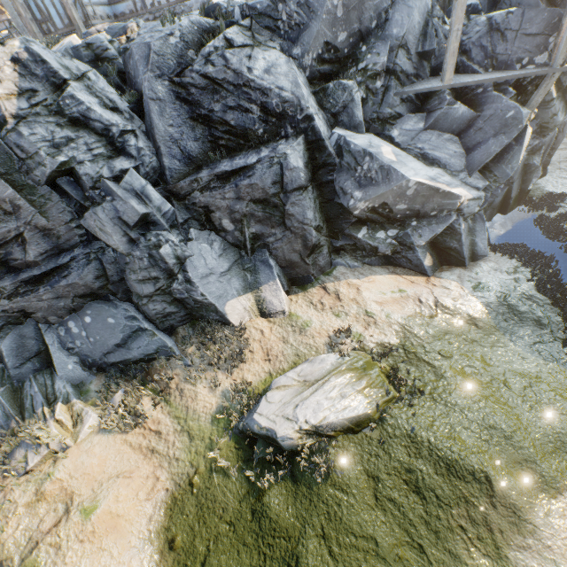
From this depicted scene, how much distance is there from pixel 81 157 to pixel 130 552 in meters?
9.00

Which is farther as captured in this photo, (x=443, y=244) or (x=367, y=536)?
(x=443, y=244)

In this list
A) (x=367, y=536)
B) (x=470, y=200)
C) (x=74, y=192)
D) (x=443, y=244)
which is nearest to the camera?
(x=367, y=536)

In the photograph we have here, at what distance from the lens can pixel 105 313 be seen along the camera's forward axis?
8633 mm

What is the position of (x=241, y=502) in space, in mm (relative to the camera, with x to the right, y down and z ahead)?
(-938, 4885, 6316)

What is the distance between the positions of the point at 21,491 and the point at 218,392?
4.62m

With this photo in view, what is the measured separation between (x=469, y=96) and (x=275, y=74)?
7.77m

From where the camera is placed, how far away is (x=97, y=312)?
866cm

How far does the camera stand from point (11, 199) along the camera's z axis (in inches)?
272

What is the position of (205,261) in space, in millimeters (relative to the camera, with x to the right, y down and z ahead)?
(-2485, -688, 8984)

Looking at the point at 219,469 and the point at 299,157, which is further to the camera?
the point at 299,157

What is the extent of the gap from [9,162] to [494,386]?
1357cm

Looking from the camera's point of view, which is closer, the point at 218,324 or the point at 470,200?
the point at 218,324

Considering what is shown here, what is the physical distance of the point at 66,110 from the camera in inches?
285

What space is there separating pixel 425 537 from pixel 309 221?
816 centimetres

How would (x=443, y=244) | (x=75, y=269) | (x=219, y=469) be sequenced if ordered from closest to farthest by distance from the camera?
(x=219, y=469) < (x=75, y=269) < (x=443, y=244)

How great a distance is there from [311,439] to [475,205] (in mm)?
10612

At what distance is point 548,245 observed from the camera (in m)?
13.0

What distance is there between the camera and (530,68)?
9.86 m

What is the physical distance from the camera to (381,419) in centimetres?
702

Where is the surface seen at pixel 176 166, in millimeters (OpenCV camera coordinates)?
(-3224, -3519, 8562)

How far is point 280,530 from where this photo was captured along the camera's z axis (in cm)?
594

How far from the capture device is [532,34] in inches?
383
